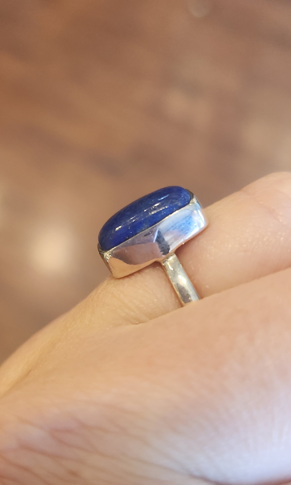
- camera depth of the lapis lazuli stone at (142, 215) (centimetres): 9.3
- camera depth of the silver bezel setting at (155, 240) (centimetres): 9.4
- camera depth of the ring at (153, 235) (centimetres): 9.4
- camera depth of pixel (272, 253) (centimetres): 9.9
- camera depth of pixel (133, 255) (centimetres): 9.6
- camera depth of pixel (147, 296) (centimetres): 10.2
